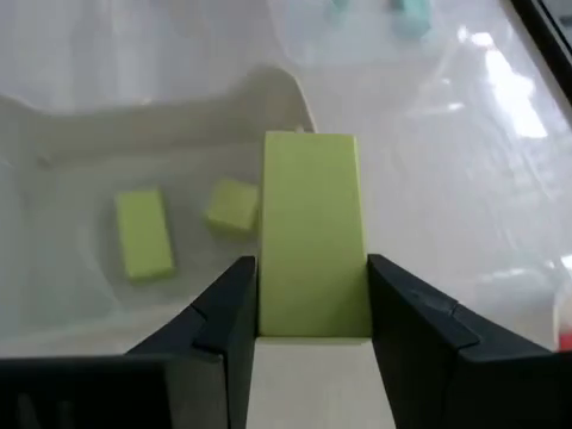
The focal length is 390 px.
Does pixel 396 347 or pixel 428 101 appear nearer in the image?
pixel 396 347

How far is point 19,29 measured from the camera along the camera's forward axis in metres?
0.320

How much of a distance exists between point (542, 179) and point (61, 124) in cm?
38.2

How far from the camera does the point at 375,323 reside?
0.096 meters

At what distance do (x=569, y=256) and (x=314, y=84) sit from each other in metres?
0.256

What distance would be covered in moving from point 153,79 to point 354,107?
0.568ft

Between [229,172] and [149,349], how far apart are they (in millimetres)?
241

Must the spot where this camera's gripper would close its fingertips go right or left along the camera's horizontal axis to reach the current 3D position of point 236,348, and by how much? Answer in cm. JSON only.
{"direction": "left", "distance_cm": 1.8}

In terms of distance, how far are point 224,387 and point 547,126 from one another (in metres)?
0.414

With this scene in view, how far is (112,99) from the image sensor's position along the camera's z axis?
0.307 m

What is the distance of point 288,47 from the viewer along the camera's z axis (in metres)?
0.355

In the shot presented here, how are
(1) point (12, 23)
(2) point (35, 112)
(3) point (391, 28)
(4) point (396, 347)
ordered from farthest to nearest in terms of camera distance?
(3) point (391, 28)
(1) point (12, 23)
(2) point (35, 112)
(4) point (396, 347)

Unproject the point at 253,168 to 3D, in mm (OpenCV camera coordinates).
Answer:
(-25, -35, 297)

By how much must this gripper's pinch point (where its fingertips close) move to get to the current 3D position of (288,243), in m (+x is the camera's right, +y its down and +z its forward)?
(-0.009, -0.010, -0.008)

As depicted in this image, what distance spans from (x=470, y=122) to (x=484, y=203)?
82 millimetres

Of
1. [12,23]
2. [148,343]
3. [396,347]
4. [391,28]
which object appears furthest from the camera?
[391,28]

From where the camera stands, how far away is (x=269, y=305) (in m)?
0.094

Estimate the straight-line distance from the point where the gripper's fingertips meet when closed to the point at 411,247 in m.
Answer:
0.206

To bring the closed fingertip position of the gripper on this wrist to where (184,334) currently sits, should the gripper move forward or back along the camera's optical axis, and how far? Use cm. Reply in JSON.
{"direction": "back", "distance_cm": 4.5}

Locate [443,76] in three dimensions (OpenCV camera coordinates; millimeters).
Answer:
(152, -132, 370)

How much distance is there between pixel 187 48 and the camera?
33.8 centimetres

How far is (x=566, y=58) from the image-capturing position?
38.9 centimetres

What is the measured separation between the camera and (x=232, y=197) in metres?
0.255

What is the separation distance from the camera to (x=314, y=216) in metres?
0.106

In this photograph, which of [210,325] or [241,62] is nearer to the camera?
[210,325]

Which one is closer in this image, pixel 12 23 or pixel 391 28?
pixel 12 23

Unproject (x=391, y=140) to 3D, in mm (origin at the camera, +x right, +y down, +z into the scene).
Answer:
(90, -64, 332)
